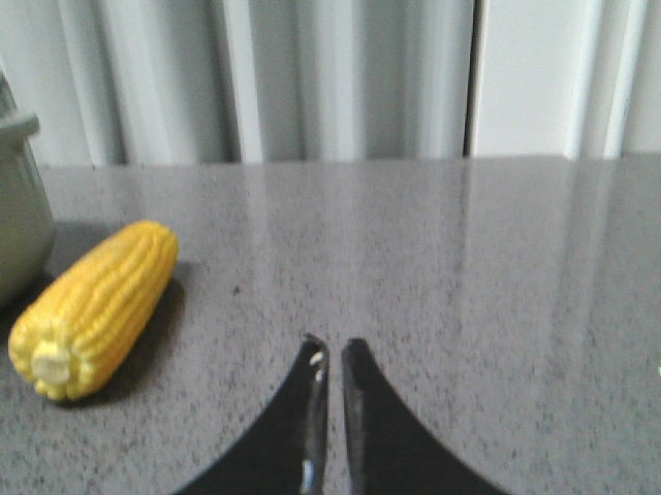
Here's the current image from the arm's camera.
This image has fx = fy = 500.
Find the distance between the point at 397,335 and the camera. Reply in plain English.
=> The camera is separated from the point at 397,335 by 28.6 cm.
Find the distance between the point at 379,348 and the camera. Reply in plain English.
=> The camera is separated from the point at 379,348 by 27.5 cm.
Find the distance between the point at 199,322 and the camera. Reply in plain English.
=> The camera is separated from the point at 199,322 by 30.2 cm.
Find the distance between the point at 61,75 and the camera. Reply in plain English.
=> The camera is separated from the point at 61,75 by 63.1 cm.
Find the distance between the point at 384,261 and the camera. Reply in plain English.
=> The camera is separated from the point at 384,261 by 37.7 cm.
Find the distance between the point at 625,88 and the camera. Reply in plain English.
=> The camera is separated from the point at 625,88 by 62.7 cm.
